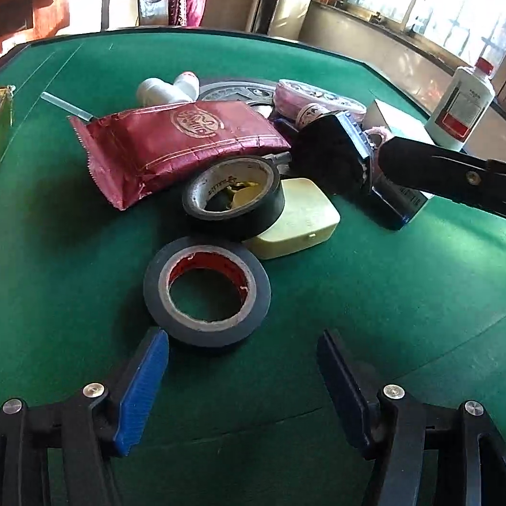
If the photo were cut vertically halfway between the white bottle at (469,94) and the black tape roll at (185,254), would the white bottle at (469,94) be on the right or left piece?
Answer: Right
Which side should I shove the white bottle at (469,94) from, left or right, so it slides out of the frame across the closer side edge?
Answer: Left
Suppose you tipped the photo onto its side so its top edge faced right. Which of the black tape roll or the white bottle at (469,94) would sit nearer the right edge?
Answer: The white bottle
